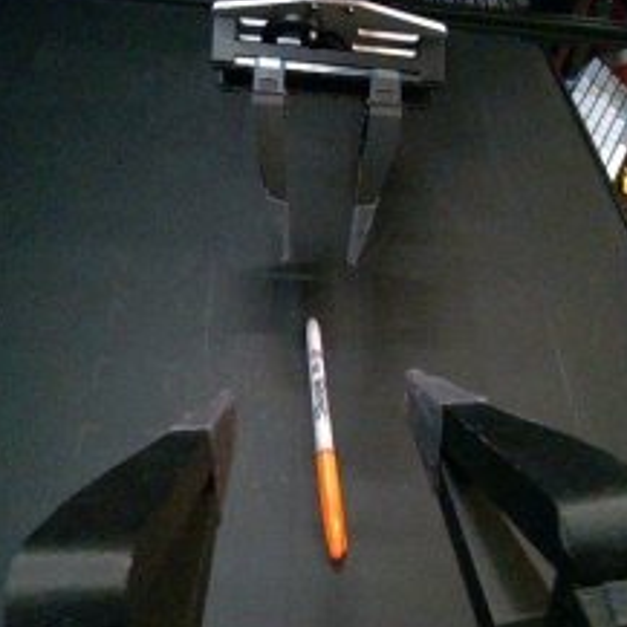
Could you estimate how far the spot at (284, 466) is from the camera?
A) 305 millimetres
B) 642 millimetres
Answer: A
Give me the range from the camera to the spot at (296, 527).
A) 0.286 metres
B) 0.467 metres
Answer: A
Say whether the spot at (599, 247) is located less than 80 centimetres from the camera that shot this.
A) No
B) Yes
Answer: B
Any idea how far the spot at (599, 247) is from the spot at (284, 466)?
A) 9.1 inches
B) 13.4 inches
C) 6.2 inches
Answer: B
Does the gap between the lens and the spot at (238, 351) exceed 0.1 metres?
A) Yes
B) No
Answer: A
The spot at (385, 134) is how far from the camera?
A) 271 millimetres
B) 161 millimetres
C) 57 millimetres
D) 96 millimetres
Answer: A
